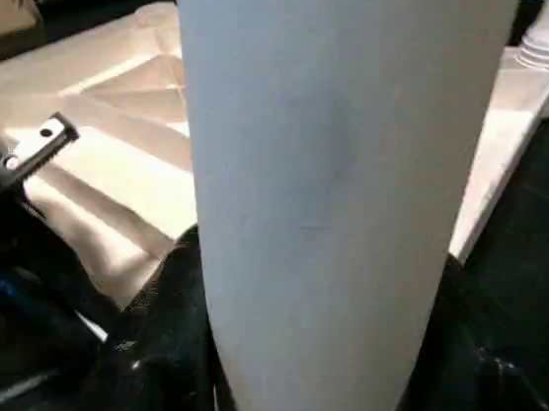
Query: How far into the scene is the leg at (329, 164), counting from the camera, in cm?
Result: 4.9 centimeters or so.
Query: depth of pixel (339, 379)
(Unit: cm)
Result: Around 6.9 centimeters.
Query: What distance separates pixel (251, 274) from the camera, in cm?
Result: The camera is 6.0 centimeters from pixel (251, 274).
